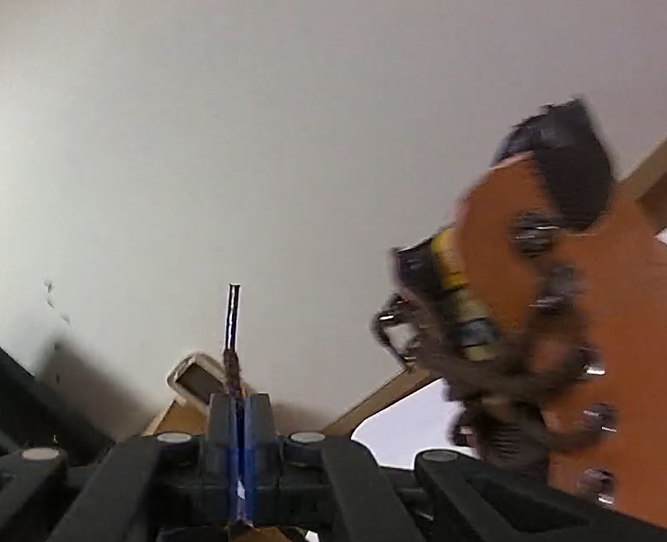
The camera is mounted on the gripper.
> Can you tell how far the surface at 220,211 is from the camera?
2.23 m.
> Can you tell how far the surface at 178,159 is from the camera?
2.15 m.
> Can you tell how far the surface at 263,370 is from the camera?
2.61 m.
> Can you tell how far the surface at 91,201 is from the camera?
2.32 m.
